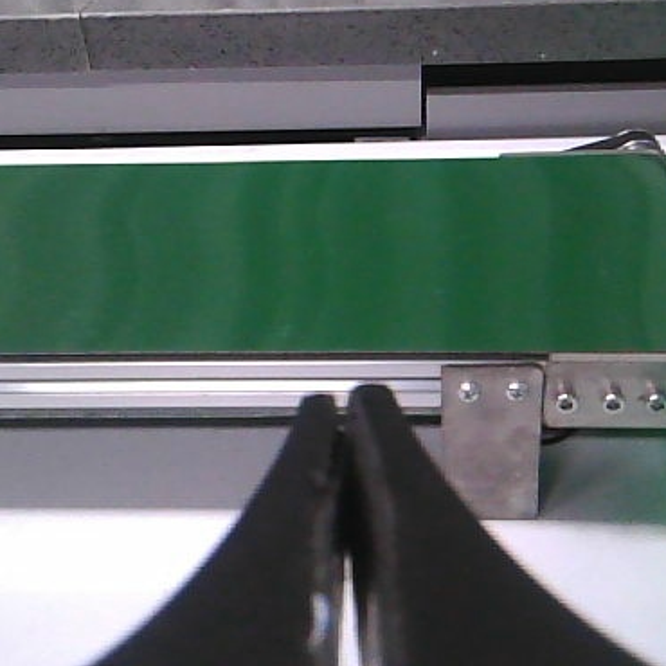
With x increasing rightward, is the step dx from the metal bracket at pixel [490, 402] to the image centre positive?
No.
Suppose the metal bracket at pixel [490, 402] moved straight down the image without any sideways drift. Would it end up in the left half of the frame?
No.
